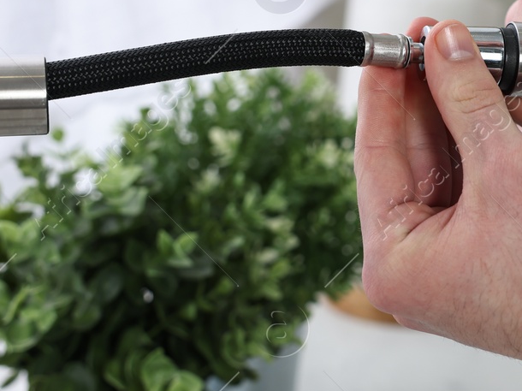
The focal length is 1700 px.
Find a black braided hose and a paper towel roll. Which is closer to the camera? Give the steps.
Black braided hose: pixel (205, 59), depth ≈ 68.5 cm
Paper towel roll: pixel (412, 2), depth ≈ 122.6 cm
Depths: 68.5 < 122.6
Answer: black braided hose
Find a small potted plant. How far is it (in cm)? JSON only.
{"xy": [157, 287], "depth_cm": 90.6}
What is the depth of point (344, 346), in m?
1.210
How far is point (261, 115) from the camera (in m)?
1.063
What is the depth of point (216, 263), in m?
0.930
